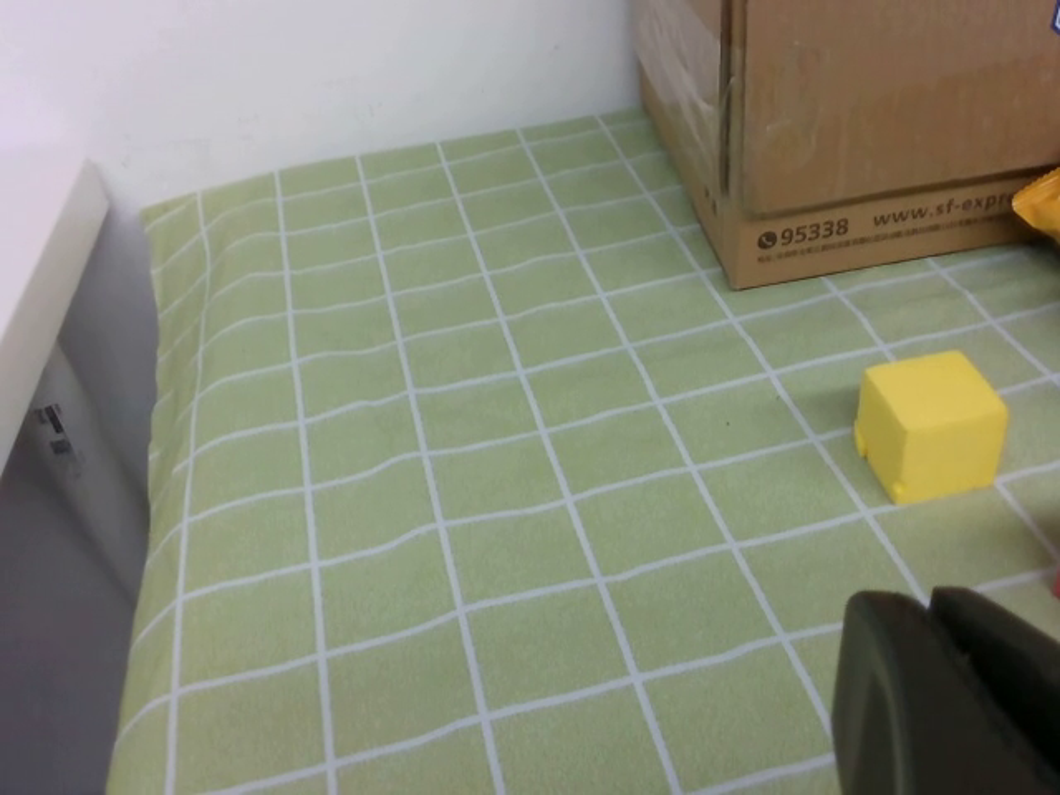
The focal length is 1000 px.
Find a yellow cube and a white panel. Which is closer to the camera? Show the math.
Yellow cube: at (931, 421), depth ~ 34.5 cm
White panel: at (43, 317), depth ~ 52.4 cm
Compare the depths: 34.5 < 52.4
Answer: yellow cube
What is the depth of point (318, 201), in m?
0.599
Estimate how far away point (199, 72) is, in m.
0.608
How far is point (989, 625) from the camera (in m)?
0.099
